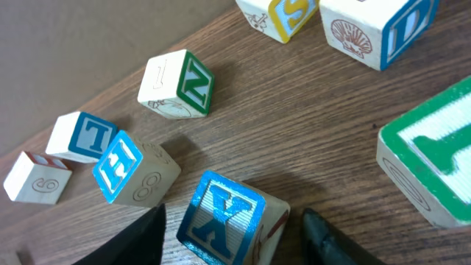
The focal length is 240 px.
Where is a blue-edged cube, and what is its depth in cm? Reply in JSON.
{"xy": [136, 170], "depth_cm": 11.8}
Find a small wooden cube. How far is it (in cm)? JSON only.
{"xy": [231, 228], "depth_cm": 8.3}
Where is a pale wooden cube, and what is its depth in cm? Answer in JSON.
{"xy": [373, 28], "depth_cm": 8.6}
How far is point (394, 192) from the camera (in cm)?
9.0
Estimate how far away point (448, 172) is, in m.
0.061
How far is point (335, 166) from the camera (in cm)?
10.3
